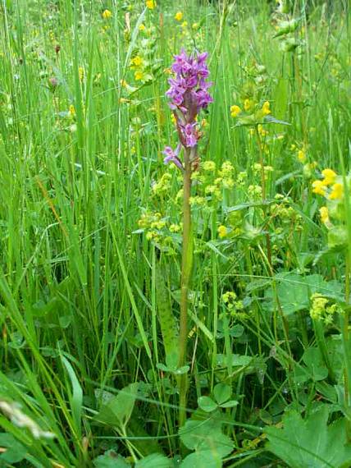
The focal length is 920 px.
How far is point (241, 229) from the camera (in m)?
0.70
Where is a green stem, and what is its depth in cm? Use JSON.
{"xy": [185, 280], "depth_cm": 65.0}
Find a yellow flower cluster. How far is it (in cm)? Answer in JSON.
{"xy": [323, 309], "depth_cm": 65.0}
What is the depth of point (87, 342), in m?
0.75
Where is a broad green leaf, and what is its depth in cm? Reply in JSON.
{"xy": [75, 394], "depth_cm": 63.0}
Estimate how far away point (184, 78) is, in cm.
66.0
